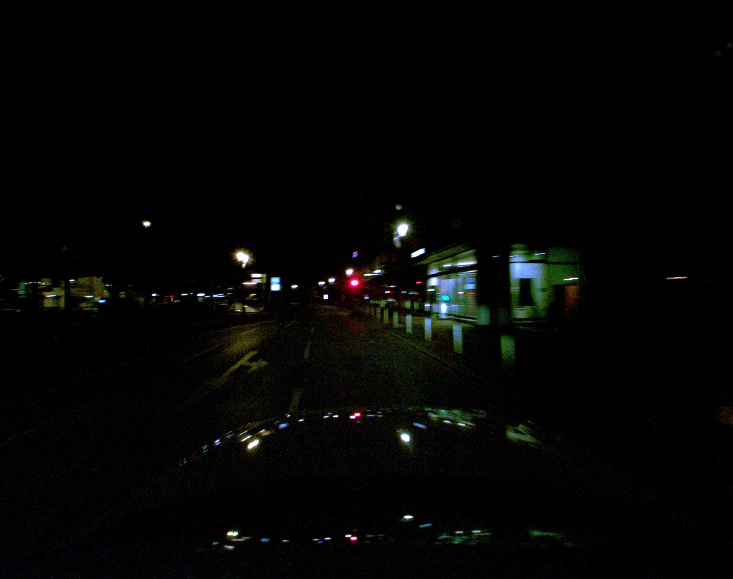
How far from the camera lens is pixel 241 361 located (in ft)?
24.3

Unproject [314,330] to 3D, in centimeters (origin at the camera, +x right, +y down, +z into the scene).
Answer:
(-237, 185, 1387)

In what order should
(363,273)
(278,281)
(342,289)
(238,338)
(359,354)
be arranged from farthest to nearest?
(342,289) → (363,273) → (278,281) → (238,338) → (359,354)

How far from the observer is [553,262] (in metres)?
12.8

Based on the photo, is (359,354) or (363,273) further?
(363,273)

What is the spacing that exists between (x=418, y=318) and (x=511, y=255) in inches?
261

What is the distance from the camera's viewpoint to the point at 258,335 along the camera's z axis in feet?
41.8

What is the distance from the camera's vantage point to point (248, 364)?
23.7 ft

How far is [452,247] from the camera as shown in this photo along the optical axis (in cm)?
1272

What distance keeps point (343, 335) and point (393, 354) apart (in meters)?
4.34

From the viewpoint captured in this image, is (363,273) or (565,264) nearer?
(565,264)

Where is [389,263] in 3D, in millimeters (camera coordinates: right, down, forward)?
(1909, -2111, 24294)

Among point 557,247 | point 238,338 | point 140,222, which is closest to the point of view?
point 238,338

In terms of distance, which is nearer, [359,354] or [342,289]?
[359,354]

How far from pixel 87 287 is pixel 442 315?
56.2m

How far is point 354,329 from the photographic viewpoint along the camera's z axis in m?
13.6

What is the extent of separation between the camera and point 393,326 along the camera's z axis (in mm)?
13751

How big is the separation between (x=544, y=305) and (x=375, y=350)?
29.4 feet

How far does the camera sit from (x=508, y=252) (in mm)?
12522

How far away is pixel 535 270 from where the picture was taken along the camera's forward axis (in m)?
13.5

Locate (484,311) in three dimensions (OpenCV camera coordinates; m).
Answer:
(5.30, 0.97, 13.13)

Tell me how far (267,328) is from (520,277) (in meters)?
13.0

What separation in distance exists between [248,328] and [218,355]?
8.09m
